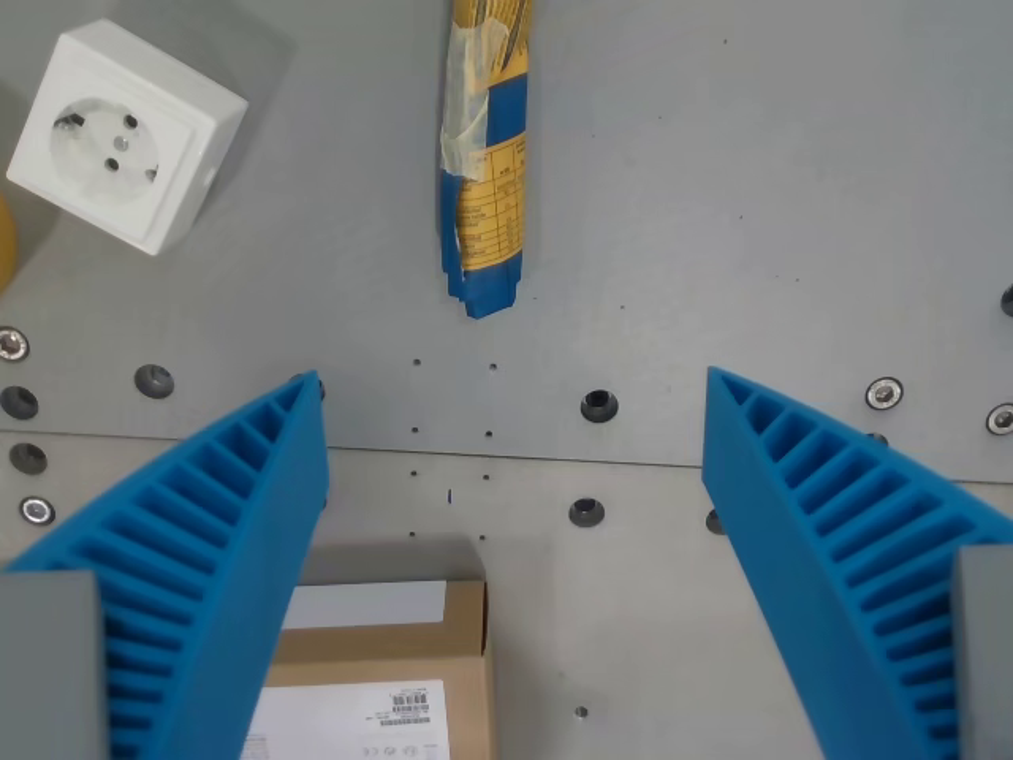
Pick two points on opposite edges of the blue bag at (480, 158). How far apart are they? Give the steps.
Real span ≈ 3.5 cm
Endpoints: (440, 157), (525, 160)
Span in pixels = √((525 − 440)² + (160 − 157)²) = 85 px
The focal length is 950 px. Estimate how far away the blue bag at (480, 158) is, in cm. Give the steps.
Distance from the camera = focal length × real span ÷ span in pixels = 950 × 3.5 ÷ 85 = 39.1 cm
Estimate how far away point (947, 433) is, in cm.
46.7
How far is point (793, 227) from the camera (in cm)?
42.2
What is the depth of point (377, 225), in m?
0.420
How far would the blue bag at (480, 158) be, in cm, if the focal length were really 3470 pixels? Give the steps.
Distance from the camera = focal length × real span ÷ span in pixels = 3470 × 3.5 ÷ 85 = 142.9 cm
